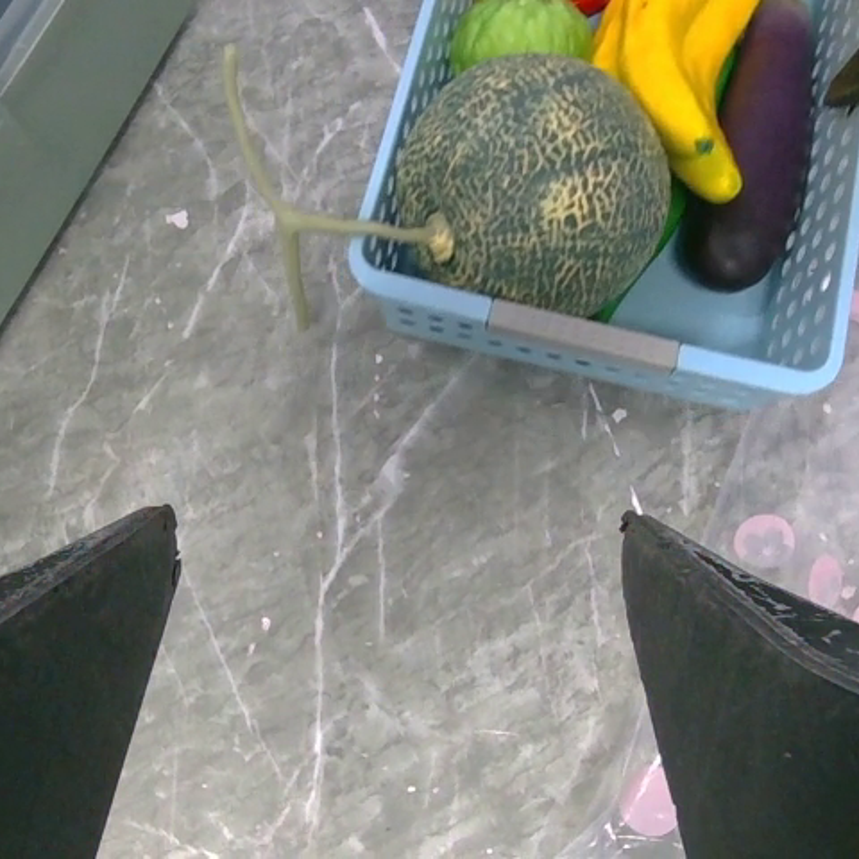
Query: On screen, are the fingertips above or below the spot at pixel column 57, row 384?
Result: Below.
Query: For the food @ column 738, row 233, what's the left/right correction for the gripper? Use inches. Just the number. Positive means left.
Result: -6
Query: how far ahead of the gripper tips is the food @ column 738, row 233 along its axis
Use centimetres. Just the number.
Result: 22
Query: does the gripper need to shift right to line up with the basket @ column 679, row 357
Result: Yes.
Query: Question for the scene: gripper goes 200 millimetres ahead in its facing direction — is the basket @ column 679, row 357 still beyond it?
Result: No.
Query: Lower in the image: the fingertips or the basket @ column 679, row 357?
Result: The fingertips.
